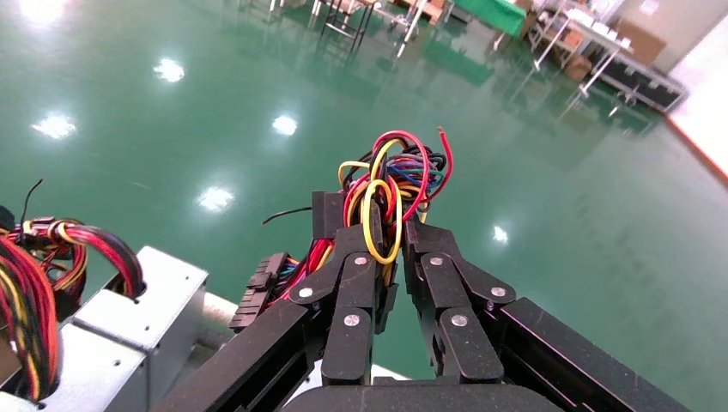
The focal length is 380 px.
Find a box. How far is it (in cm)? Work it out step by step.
Pixel: (648, 45)
Edge pixels: (617, 31), (658, 55)
Size in the image = sqrt((658 - 617)^2 + (55 - 31)^2) = 48 px
Actual size ≈ 62.8 cm
Depth = focal length * actual size / size in the image = 380 * 62.8 / 48 = 497.2 cm
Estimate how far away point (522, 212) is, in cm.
235.5
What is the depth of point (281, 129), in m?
2.135
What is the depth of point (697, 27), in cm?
487.4
